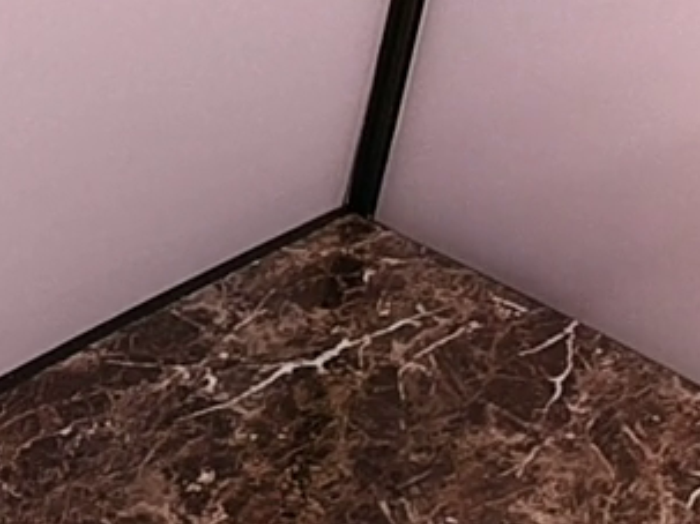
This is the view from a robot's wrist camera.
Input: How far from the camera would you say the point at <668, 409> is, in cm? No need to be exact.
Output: Approximately 72 cm.
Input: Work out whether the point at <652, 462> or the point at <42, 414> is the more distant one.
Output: I'd go with the point at <652, 462>.
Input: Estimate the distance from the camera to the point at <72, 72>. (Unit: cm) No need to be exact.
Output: Somewhere near 55 cm.
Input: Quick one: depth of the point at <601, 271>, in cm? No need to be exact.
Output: The camera is 87 cm from the point at <601, 271>.
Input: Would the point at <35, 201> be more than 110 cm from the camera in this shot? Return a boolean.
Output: false
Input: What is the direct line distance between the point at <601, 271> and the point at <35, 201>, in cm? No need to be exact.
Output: Roughly 61 cm.
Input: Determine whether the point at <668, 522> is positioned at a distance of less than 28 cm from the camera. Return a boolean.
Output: false
